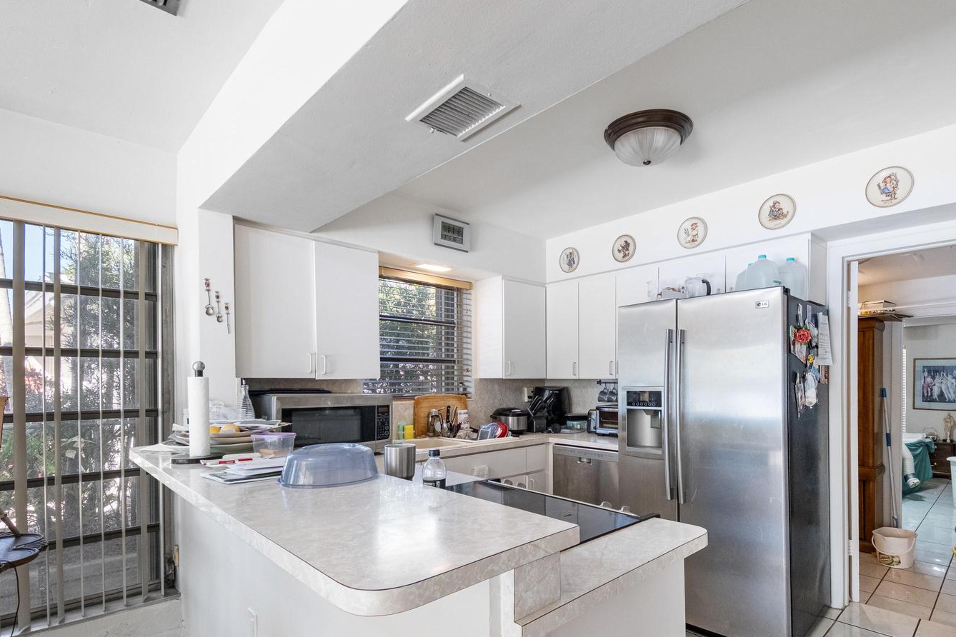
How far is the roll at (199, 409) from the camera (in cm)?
169.0
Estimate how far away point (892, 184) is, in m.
2.33
